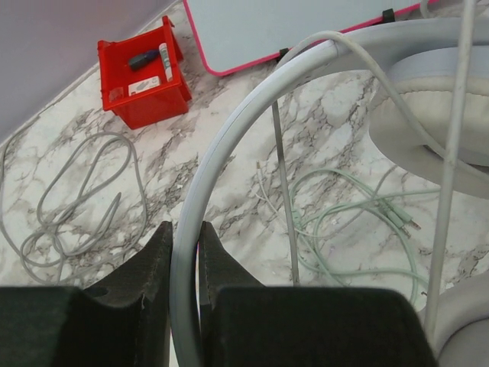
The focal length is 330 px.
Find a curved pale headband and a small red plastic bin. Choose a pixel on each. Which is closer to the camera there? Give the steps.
Curved pale headband: at (393, 41), depth ≈ 12.1 cm
Small red plastic bin: at (159, 103), depth ≈ 49.8 cm
Depths: 12.1 < 49.8
Closer: curved pale headband
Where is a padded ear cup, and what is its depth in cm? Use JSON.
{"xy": [422, 74], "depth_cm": 11.7}
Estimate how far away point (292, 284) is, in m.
0.401
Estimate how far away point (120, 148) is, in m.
0.539
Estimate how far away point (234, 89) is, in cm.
52.5
